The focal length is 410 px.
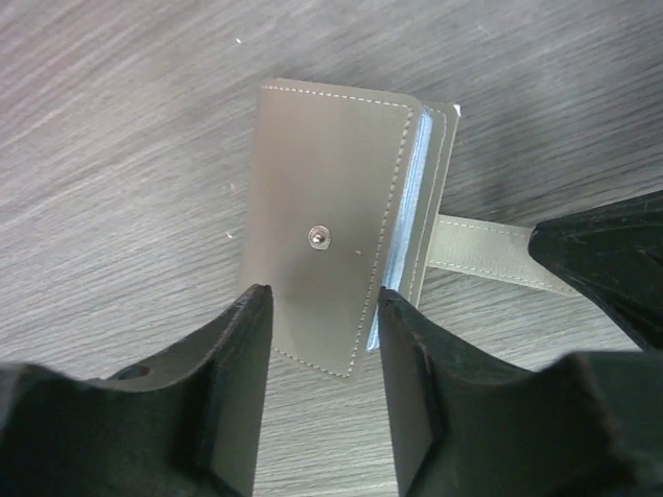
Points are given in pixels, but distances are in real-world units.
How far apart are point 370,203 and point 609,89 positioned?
9.6cm

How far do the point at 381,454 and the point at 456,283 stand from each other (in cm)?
9.6

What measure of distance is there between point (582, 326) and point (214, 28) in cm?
19.8

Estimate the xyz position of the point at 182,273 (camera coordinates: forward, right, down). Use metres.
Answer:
(0.206, -0.075, 0.012)

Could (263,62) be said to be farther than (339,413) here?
No

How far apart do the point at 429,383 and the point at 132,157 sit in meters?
0.181

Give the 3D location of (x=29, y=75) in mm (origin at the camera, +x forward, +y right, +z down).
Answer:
(202, -150, -86)

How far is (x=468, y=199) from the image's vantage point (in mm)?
165

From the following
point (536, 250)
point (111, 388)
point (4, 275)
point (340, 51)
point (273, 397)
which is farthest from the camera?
point (4, 275)

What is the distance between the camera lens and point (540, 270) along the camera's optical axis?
16.0 cm

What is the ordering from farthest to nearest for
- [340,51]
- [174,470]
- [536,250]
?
[340,51] > [536,250] > [174,470]

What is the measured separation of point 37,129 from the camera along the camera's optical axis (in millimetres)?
208

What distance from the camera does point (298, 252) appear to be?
0.156 m

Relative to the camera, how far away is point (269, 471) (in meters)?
0.221

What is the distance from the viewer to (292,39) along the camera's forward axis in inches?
6.62

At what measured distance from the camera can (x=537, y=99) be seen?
0.497 feet

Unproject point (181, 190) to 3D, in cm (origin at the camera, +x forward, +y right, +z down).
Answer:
(19.6, -7.2, -2.8)

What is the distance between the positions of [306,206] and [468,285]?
77mm

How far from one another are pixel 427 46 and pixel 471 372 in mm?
131

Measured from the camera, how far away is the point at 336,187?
0.144 meters

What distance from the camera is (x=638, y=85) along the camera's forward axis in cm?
14.3

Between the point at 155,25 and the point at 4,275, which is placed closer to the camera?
the point at 155,25

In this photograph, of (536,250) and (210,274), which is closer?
(536,250)
